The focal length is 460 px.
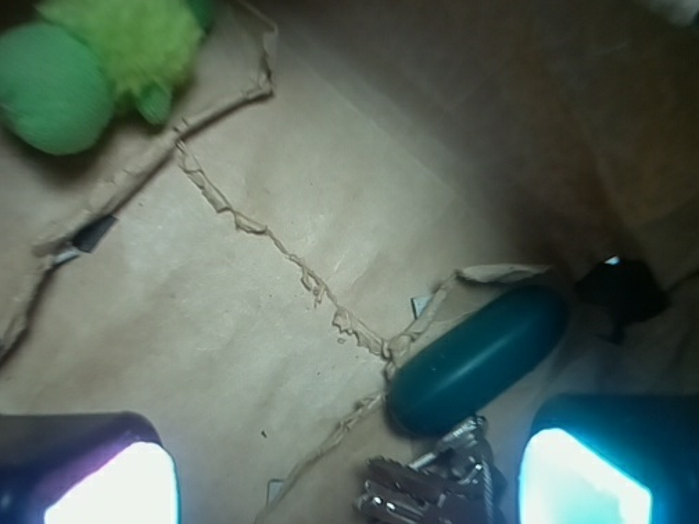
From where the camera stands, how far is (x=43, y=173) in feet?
0.43

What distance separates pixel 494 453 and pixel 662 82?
12.1 centimetres

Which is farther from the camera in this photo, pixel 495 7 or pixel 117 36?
pixel 495 7

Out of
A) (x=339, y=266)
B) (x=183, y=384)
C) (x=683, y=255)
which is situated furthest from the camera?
(x=339, y=266)

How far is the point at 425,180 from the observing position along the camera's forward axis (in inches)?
6.94

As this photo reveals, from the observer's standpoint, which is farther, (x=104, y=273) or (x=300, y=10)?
(x=300, y=10)

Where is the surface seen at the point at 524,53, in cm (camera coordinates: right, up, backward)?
(5.7, 6.8, -15.1)

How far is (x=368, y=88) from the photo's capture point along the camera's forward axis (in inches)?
6.90

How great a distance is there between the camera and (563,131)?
0.15 m

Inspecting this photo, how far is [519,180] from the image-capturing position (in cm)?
17.9

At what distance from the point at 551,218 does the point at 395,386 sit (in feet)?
0.30

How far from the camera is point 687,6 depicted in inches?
3.33

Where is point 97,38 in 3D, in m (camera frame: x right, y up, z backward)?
(-0.068, 0.061, -0.119)

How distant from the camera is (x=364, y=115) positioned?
17.4 cm

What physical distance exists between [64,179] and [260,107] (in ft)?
0.23

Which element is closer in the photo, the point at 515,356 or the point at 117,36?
the point at 117,36

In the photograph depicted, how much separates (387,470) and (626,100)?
0.12 metres

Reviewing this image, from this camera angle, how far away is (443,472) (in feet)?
0.47

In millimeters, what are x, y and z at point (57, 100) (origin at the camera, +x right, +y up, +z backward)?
(-76, 43, -114)

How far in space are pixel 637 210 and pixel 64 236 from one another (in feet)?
0.54

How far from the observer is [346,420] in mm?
147

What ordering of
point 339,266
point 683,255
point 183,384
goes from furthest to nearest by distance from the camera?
point 339,266, point 183,384, point 683,255

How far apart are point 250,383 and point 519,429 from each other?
96mm
